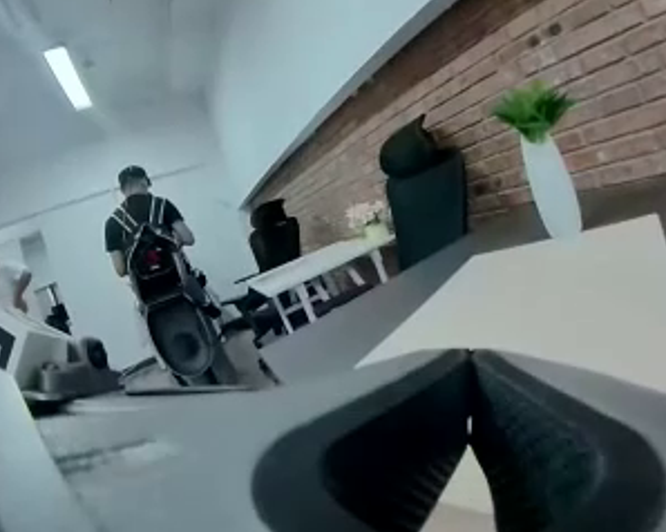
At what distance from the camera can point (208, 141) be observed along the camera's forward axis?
4.571 metres

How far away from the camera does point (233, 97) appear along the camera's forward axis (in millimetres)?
3054

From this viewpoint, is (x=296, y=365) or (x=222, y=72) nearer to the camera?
(x=296, y=365)

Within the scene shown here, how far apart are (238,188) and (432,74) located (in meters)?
3.504

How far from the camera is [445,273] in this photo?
66.1 centimetres

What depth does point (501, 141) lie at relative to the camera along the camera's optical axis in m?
0.890

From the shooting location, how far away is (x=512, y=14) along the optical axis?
65.8cm

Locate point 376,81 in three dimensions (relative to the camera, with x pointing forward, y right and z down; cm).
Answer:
(133.3, 14.6, -78.9)

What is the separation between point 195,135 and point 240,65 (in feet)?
7.330

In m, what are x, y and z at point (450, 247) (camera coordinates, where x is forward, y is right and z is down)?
(0.849, 0.298, -0.043)

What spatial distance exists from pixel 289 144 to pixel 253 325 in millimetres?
1461

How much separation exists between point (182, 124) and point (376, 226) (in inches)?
159.13

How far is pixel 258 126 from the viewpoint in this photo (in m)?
2.646

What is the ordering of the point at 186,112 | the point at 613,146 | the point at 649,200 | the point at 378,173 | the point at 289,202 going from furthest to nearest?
the point at 186,112
the point at 289,202
the point at 378,173
the point at 613,146
the point at 649,200

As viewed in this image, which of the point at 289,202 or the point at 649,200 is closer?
the point at 649,200

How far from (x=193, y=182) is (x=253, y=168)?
1.703 metres

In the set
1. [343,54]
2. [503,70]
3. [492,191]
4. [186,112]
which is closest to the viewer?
[503,70]

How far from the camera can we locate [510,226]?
0.755m

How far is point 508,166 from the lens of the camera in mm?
909

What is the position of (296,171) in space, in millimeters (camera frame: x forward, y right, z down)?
(2636, -304, -711)

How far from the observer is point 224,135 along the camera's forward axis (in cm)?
395.3

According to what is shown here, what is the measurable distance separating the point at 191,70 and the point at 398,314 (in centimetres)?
453.8
